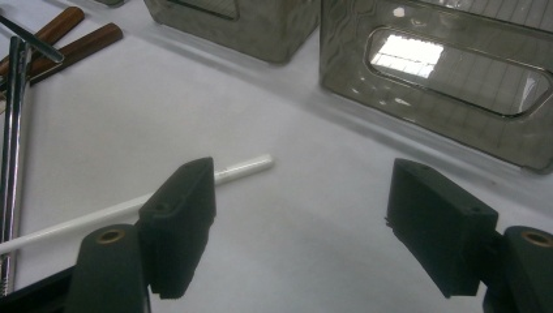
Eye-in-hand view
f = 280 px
- point 475,249 vs the bin at 449,78 closest: point 475,249
- point 355,189 depth estimate: 16.5 centimeters
- camera depth of point 234,131: 19.5 centimeters
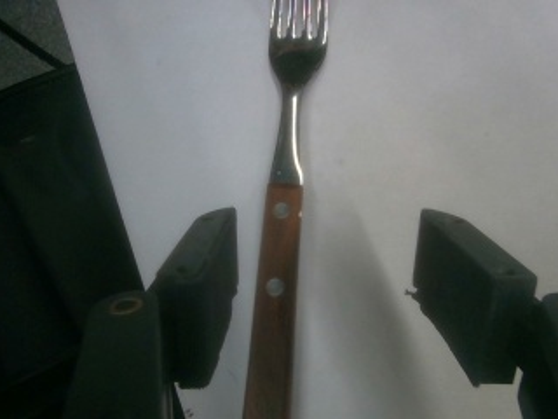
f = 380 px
- the fork at 279,254 vs point 452,259 closest: point 452,259
- point 346,351 depth estimate: 13.5 centimeters
- camera depth of point 508,61: 14.7 centimeters
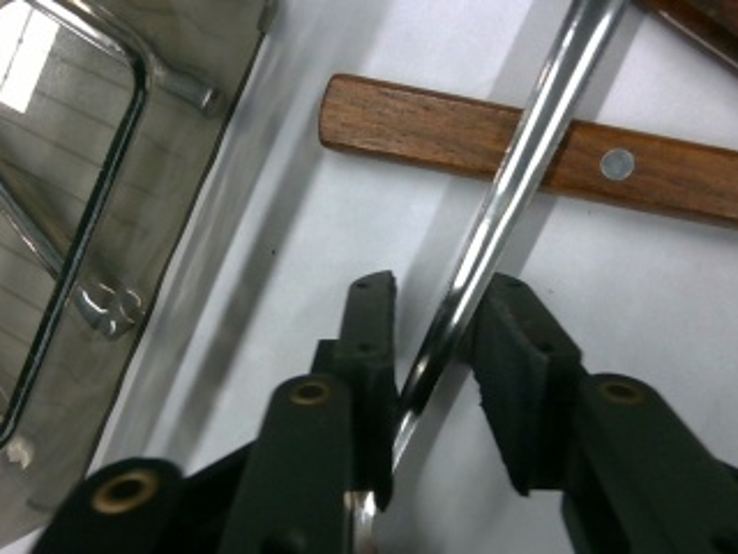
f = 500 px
- point 58,476 vs the wooden-handled knife at 596,160 closest: the wooden-handled knife at 596,160
- point 372,102 depth estimate: 10.4 centimeters
- camera depth of point 709,222: 9.2 centimeters
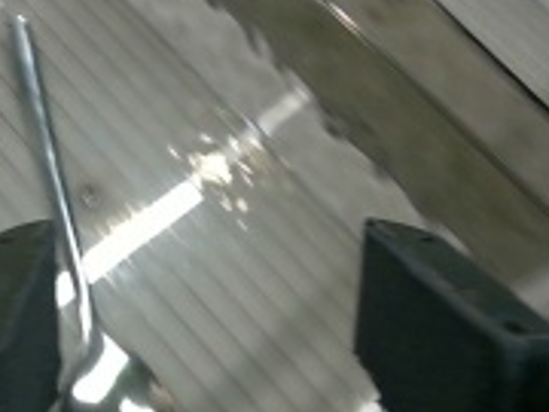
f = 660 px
- point 50,132 vs point 449,257 closest: point 449,257
- the spoon at 80,285 depth estimate: 22.4 centimeters
- camera depth of point 53,349: 8.9 centimeters
